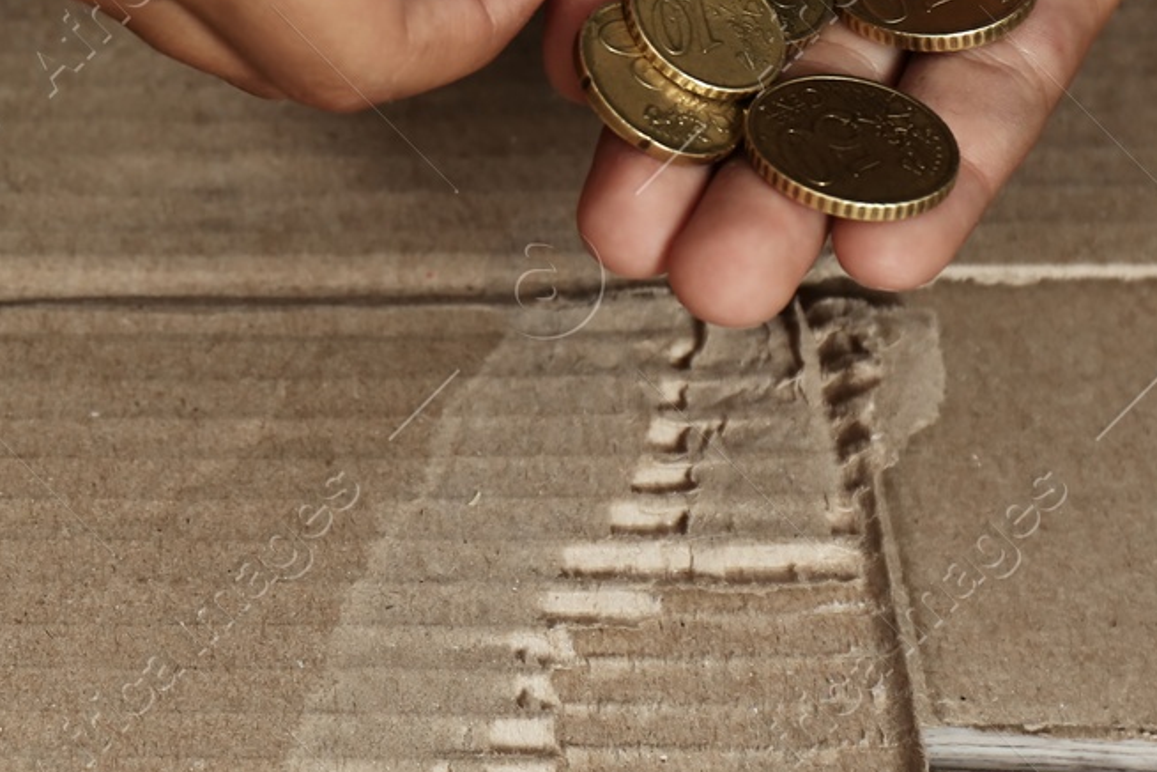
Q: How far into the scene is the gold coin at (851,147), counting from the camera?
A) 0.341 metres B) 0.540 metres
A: A
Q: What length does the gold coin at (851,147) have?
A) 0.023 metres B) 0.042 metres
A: A
